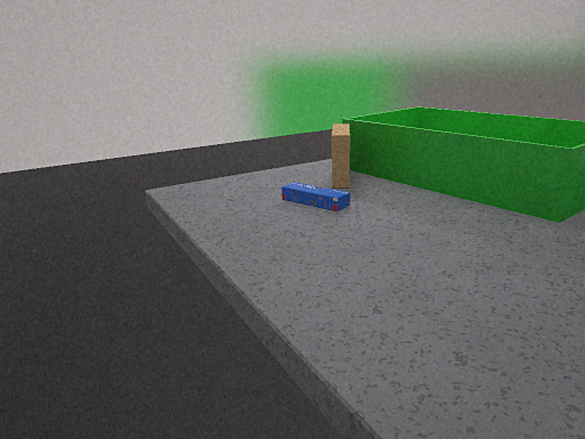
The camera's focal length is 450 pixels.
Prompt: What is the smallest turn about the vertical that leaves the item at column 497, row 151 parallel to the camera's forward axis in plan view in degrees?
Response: 37 deg

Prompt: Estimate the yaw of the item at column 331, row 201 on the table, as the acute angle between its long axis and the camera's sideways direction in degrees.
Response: 39 deg

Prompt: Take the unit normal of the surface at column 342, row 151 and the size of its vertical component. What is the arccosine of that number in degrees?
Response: 90 deg

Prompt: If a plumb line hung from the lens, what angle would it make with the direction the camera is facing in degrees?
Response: 70 deg

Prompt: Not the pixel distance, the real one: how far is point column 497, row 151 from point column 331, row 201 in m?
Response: 0.21 m

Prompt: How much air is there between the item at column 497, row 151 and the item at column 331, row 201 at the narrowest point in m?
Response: 0.13 m

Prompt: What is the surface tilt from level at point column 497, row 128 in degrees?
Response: 90 deg

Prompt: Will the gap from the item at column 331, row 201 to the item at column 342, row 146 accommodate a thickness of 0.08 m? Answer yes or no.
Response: no

